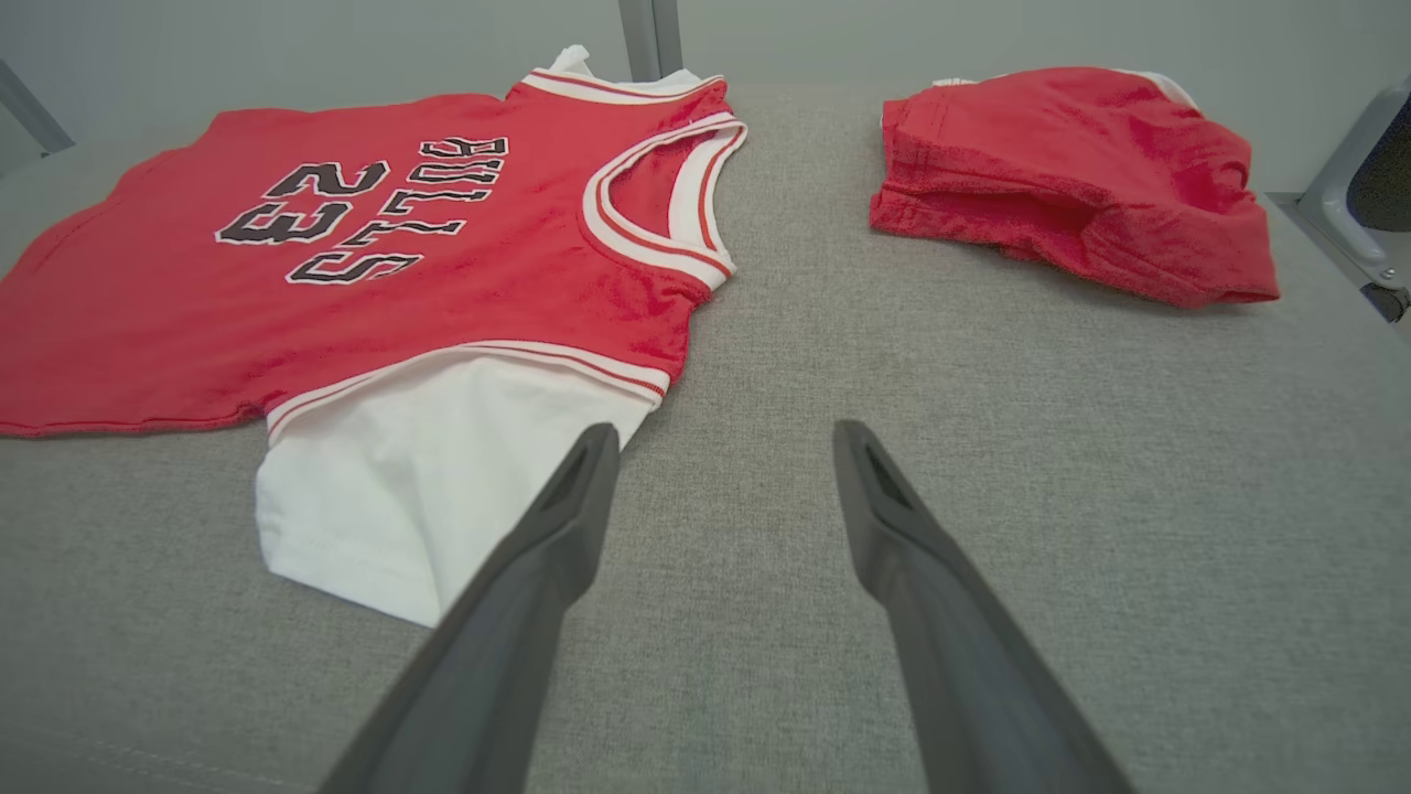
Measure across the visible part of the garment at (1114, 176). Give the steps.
Real size ≈ 17.5 cm
Edges: (883, 116), (1265, 215)
Apparent size = √((1265 - 883)² + (215 - 116)²) = 395 px
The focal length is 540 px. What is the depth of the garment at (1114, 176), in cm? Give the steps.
Depth = focal length · real size / apparent size = 540 · 17.5 / 395 = 23.9 cm
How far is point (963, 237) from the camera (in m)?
0.246
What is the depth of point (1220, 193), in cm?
22.3
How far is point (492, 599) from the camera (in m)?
0.065
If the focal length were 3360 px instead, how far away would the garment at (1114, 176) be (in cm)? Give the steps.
Depth = focal length · real size / apparent size = 3360 · 17.5 / 395 = 148.9 cm
